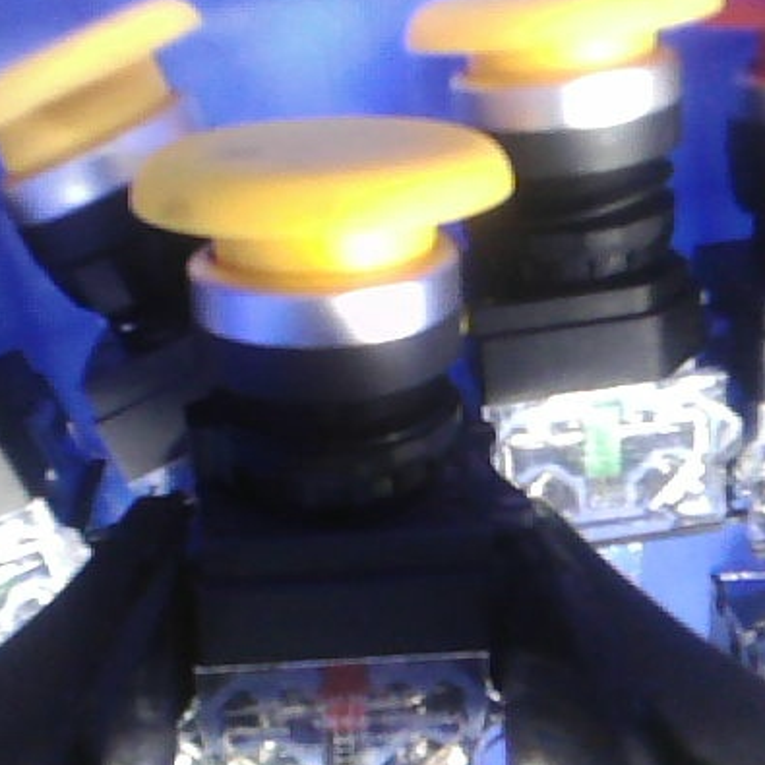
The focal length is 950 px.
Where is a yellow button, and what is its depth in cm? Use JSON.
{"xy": [90, 88], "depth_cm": 11.1}
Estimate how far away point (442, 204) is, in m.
0.092
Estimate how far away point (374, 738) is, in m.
0.108
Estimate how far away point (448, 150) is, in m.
0.096
